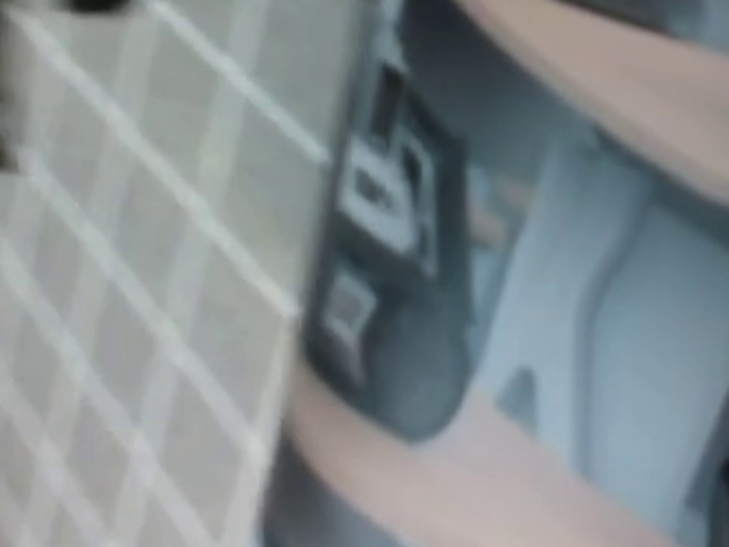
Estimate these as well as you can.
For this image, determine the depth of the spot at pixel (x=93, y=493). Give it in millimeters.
410 mm

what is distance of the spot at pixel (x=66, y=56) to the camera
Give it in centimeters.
39.9 cm

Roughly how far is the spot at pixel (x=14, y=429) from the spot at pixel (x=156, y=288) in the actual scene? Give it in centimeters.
11.7 cm

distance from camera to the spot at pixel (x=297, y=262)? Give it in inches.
12.2 in

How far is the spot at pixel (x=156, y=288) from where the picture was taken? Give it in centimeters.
36.7 cm

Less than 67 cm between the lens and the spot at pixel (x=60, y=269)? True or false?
True

